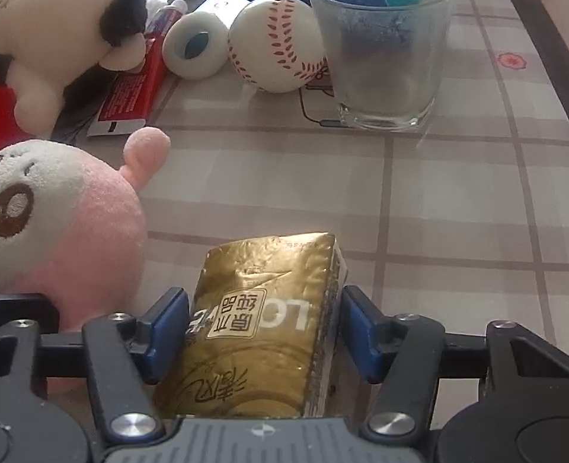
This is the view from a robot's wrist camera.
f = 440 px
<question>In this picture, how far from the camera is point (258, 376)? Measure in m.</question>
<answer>The depth is 0.105 metres.</answer>
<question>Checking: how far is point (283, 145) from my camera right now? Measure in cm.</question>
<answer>About 23.2 centimetres from the camera.</answer>
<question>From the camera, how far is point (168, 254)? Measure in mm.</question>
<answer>Point (168, 254) sits about 194 millimetres away.</answer>
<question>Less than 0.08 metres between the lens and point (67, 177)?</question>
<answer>No.</answer>
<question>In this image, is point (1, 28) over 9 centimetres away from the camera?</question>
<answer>Yes.</answer>
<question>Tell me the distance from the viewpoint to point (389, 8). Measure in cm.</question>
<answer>About 16.6 centimetres.</answer>
